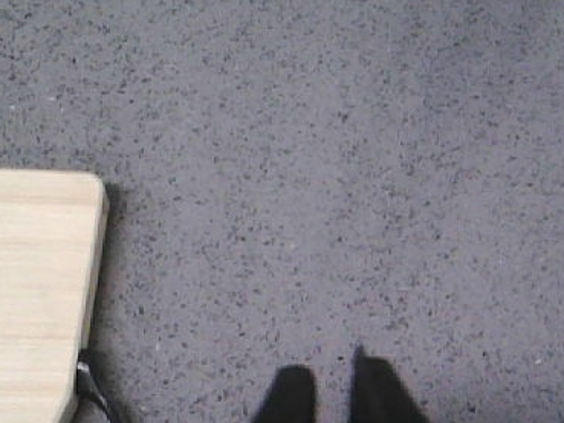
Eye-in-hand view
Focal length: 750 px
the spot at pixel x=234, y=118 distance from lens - 39.3 centimetres
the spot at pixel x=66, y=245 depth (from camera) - 33.3 centimetres
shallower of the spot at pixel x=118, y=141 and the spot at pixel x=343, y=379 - the spot at pixel x=343, y=379
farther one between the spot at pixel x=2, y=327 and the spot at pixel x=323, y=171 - the spot at pixel x=323, y=171
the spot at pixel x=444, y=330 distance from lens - 33.7 centimetres
